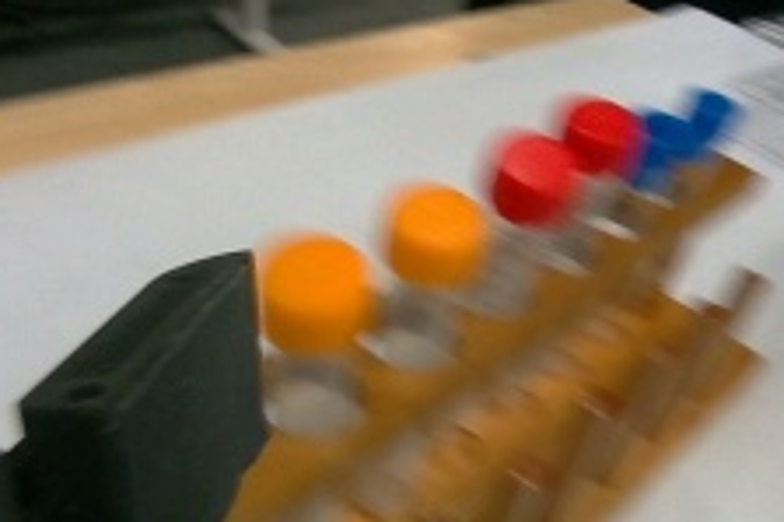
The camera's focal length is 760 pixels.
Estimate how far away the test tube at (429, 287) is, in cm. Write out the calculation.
True size ≈ 4.3 cm
Edge pixels: (419, 370), (443, 186)
Apparent size = √((443 - 419)² + (370 - 186)²) = 186 px
Depth = focal length × true size / apparent size = 760 × 4.3 / 186 = 17.6 cm
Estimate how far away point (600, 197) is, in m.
0.194
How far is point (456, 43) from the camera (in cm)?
59.4
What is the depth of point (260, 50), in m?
1.812
